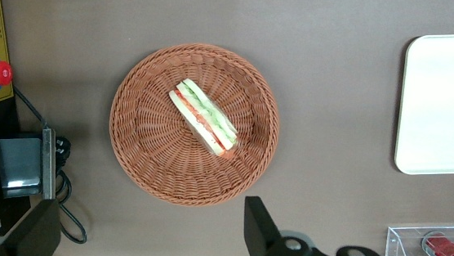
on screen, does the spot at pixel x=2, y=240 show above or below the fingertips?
Below.
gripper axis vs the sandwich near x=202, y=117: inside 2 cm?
No.
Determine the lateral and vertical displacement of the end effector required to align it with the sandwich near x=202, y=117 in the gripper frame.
Right 2.7 cm, then down 3.8 cm.
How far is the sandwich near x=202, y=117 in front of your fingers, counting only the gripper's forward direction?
33.4 cm.
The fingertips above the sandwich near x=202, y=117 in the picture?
No.
